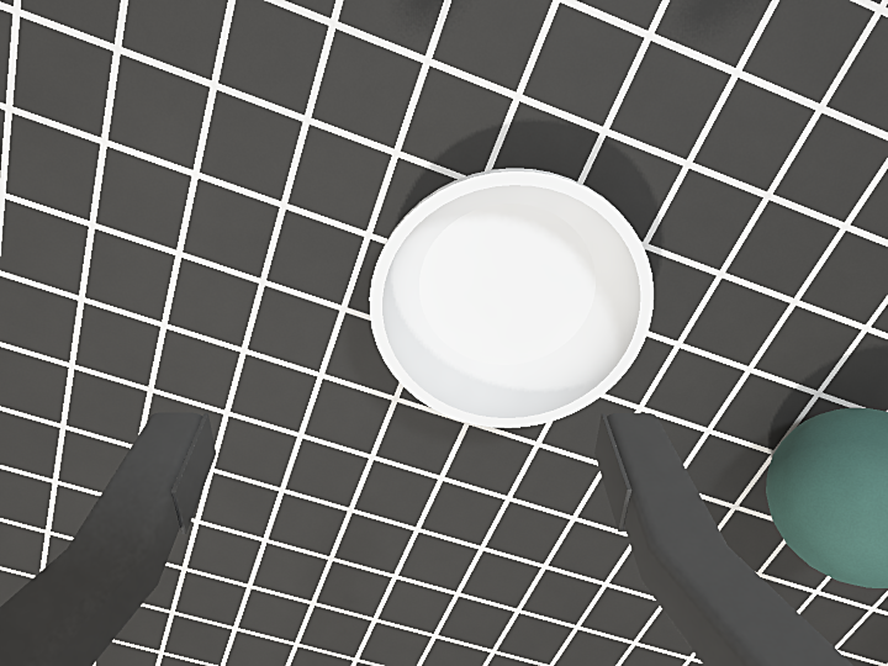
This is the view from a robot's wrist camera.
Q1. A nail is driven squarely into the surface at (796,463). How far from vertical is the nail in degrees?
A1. 89

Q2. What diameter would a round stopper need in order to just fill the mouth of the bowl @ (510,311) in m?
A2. 0.09

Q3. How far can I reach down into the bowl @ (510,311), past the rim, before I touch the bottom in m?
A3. 0.02

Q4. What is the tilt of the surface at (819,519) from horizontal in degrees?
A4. 52

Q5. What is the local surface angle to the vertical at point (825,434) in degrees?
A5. 3

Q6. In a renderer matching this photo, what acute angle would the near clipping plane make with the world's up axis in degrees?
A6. 62

